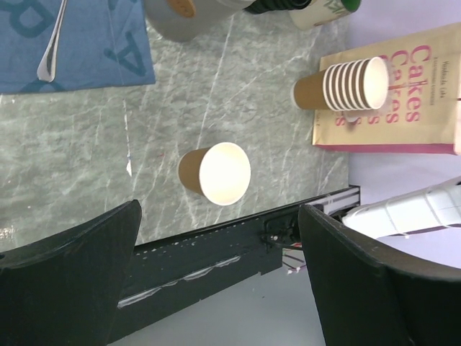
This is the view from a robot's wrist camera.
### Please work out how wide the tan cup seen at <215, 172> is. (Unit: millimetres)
103 mm

